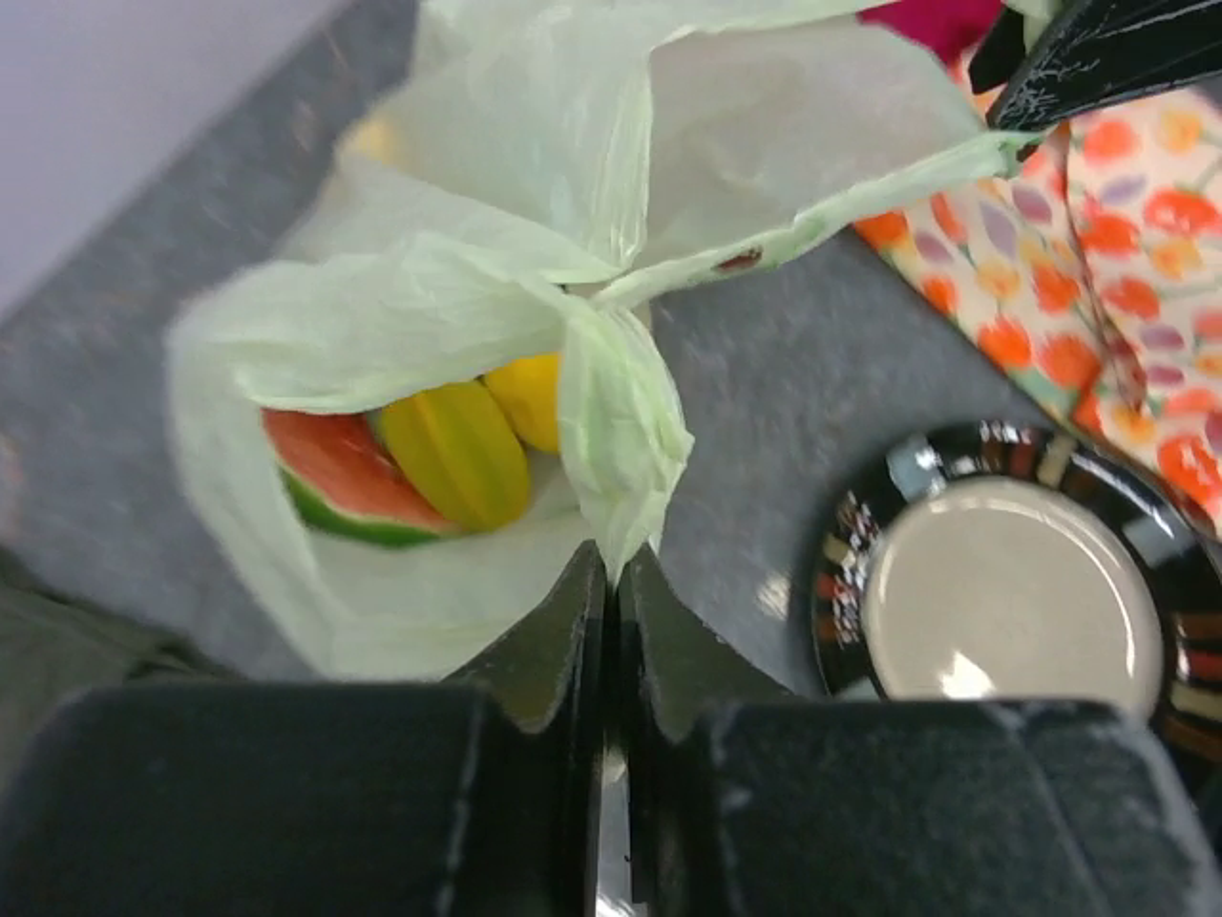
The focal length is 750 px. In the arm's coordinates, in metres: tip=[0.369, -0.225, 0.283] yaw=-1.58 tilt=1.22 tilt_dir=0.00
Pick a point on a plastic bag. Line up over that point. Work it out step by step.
Plastic bag: at (760, 125)
Where the gripper would land: (634, 658)
Offset right in the picture ≈ 0.050 m
Offset up in the picture ≈ 0.167 m
Picture right, in the arm's axes = (cos(yaw), sin(yaw)) = (cos(-1.58), sin(-1.58)) = (-0.009, -1.000)
Picture up, in the arm's axes = (-sin(yaw), cos(yaw)) = (1.000, -0.009)
Move = offset right * picture right + offset up * picture up = 0.050 * (-0.009, -1.000) + 0.167 * (1.000, -0.009) = (0.167, -0.052) m
Goal = tip + move = (0.369, -0.225) + (0.167, -0.052) = (0.536, -0.277) m
Distance to move = sqrt(0.167^2 + (-0.052)^2) = 0.175 m
Lined up before moving (within 0.02 m)? 0.175 >= 0.02, so no
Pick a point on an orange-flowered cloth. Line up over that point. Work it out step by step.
Orange-flowered cloth: at (1075, 266)
Where the gripper would land: (634, 658)
Offset right in the picture ≈ 0.277 m
Offset up in the picture ≈ 0.233 m
Picture right, in the arm's axes = (cos(yaw), sin(yaw)) = (cos(-1.58), sin(-1.58)) = (-0.009, -1.000)
Picture up, in the arm's axes = (-sin(yaw), cos(yaw)) = (1.000, -0.009)
Move = offset right * picture right + offset up * picture up = 0.277 * (-0.009, -1.000) + 0.233 * (1.000, -0.009) = (0.231, -0.279) m
Goal = tip + move = (0.369, -0.225) + (0.231, -0.279) = (0.600, -0.504) m
Distance to move = sqrt(0.231^2 + (-0.279)^2) = 0.362 m
Lined up before moving (within 0.02 m)? 0.362 >= 0.02, so no
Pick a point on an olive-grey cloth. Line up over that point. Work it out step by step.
Olive-grey cloth: at (65, 648)
Where the gripper would land: (634, 658)
Offset right in the picture ≈ -0.284 m
Offset up in the picture ≈ 0.003 m
Picture right, in the arm's axes = (cos(yaw), sin(yaw)) = (cos(-1.58), sin(-1.58)) = (-0.009, -1.000)
Picture up, in the arm's axes = (-sin(yaw), cos(yaw)) = (1.000, -0.009)
Move = offset right * picture right + offset up * picture up = -0.284 * (-0.009, -1.000) + 0.003 * (1.000, -0.009) = (0.006, 0.284) m
Goal = tip + move = (0.369, -0.225) + (0.006, 0.284) = (0.375, 0.059) m
Distance to move = sqrt(0.006^2 + 0.284^2) = 0.284 m
Lined up before moving (within 0.02 m)? 0.284 >= 0.02, so no
